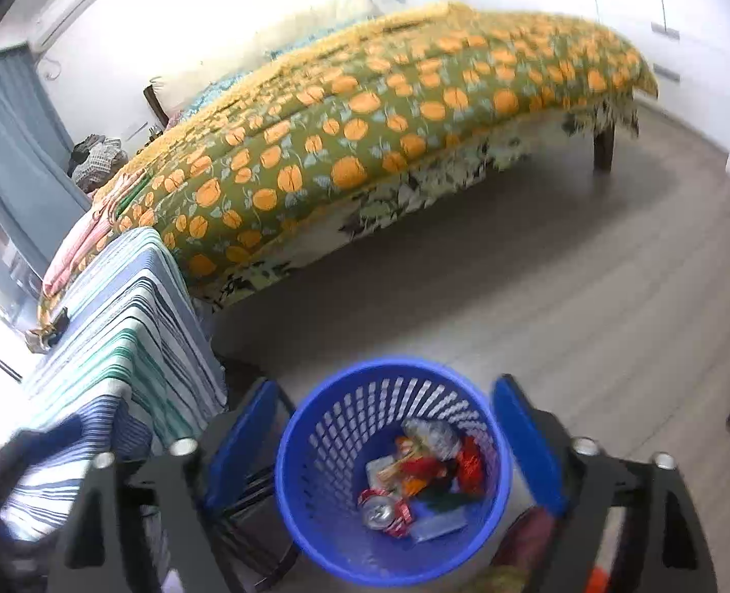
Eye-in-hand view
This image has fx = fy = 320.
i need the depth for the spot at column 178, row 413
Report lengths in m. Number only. 0.278
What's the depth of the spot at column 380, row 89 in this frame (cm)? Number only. 43.9
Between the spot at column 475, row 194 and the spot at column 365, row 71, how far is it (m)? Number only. 0.508
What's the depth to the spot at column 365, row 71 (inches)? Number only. 18.1
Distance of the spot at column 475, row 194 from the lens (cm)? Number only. 83.8
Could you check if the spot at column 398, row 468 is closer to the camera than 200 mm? No
